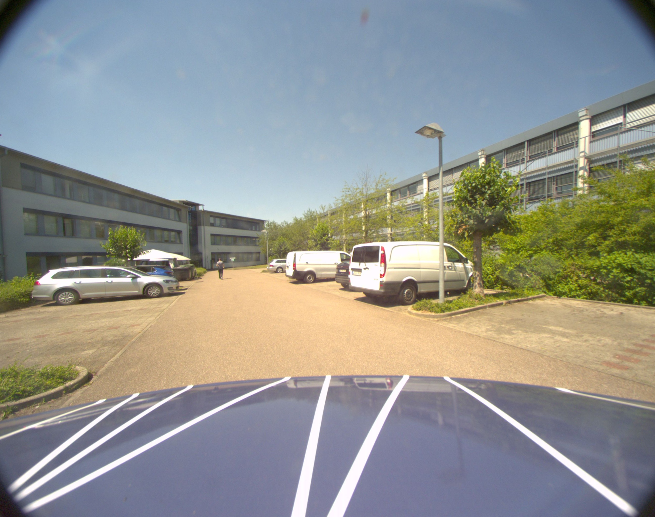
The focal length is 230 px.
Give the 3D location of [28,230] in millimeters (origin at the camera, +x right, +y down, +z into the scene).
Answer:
(-22120, -2278, 16922)

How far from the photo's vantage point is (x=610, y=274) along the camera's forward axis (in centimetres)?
608

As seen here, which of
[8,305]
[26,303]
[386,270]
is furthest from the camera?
[26,303]

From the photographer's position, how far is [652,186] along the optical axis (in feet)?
20.3

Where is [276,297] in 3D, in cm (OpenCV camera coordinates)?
(-219, 152, 969)

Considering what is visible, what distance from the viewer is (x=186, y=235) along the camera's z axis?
34.7m

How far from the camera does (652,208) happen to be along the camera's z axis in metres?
5.71

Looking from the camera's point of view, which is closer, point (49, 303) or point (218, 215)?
point (49, 303)

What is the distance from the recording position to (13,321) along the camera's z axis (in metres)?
6.98

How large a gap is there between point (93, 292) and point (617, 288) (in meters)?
17.1

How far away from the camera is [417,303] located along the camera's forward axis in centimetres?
754

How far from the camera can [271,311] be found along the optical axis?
23.8 feet

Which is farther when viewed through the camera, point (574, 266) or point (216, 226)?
point (216, 226)

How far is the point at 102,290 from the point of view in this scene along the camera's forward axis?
917cm

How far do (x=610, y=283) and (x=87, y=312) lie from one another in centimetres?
1603

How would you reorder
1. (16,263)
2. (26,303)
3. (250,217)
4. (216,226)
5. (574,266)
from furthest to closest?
(250,217) > (216,226) > (16,263) > (26,303) > (574,266)

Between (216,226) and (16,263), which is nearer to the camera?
(16,263)

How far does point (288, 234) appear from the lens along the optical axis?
117 ft

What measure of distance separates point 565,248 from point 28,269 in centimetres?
3146

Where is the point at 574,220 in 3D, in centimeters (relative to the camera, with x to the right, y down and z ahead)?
(840, -138, 785)

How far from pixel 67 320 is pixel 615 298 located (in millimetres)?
15832

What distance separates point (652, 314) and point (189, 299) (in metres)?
14.6

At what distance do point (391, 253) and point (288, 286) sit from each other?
8215 mm
